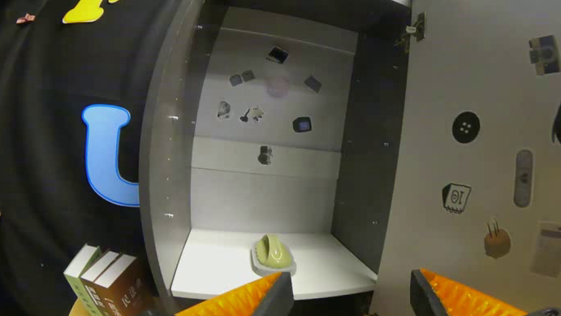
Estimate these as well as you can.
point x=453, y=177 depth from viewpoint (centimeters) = 25.4
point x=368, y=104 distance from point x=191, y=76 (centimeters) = 35.9
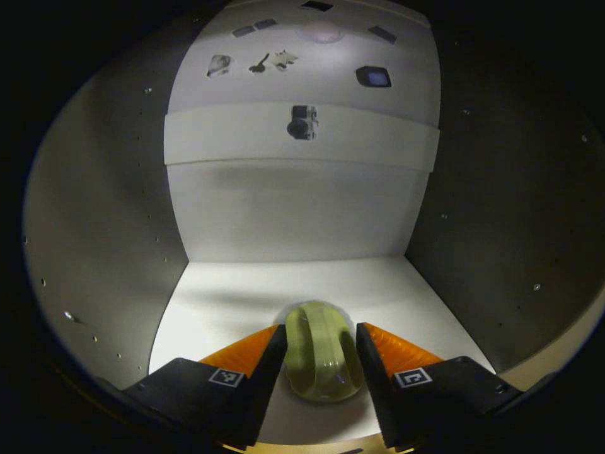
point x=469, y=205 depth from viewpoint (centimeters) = 17.3
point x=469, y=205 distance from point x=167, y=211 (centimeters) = 37.0
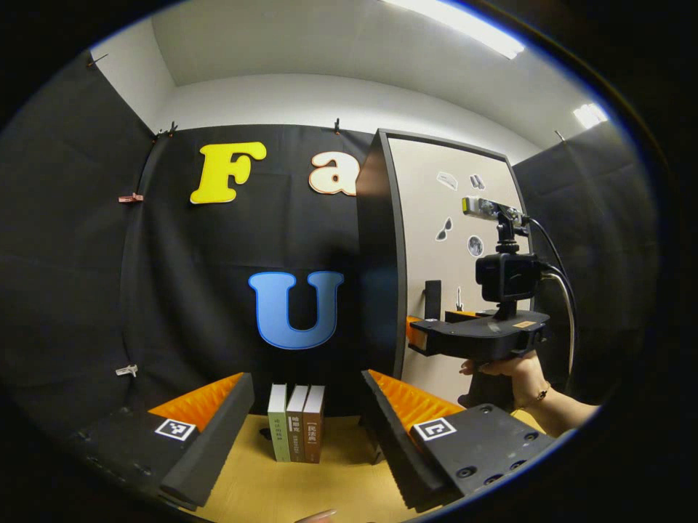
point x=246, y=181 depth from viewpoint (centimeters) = 75.8
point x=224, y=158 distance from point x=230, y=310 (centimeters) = 66.5
